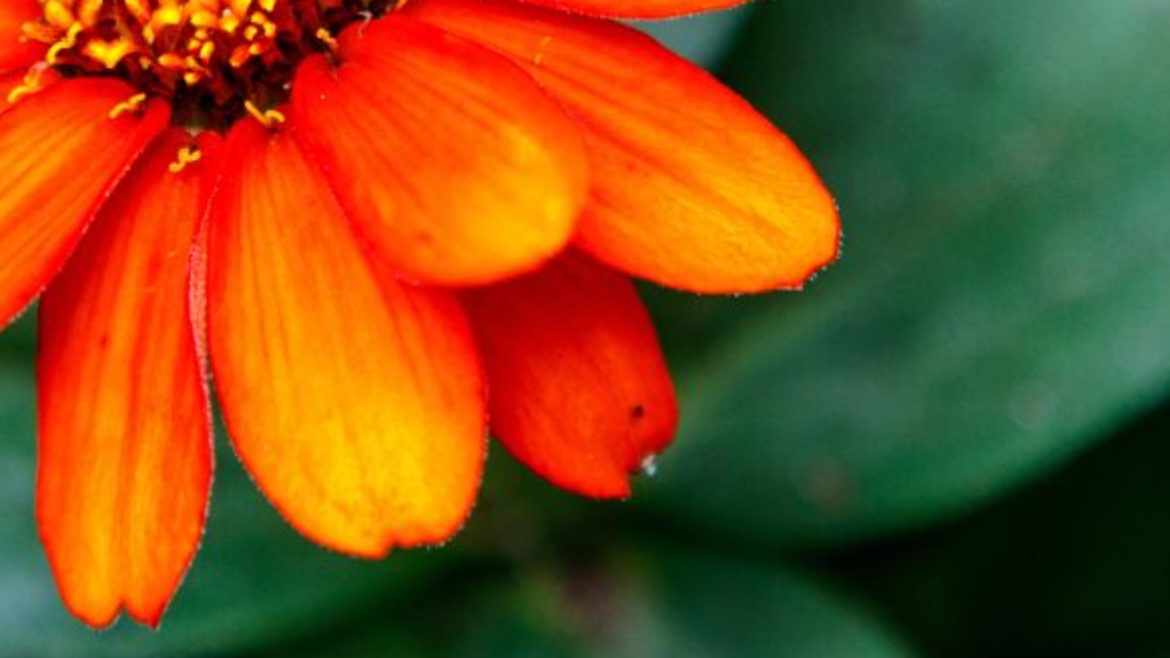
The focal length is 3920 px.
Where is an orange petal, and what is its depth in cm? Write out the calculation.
Position in the image: (123, 400)
Endpoints: (111, 618), (169, 137)
Span in pixels = √((169 − 111)² + (618 − 137)²) = 484 px
Actual span ≈ 1.6 cm
Depth = focal length × actual span / span in pixels = 3920 × 1.6 / 484 = 13.0 cm
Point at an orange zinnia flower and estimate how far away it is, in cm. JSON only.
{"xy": [235, 5], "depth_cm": 13.7}
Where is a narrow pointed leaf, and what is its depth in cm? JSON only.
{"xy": [1116, 75], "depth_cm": 16.0}
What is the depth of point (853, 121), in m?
0.165
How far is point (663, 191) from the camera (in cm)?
12.8
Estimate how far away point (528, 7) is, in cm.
13.5
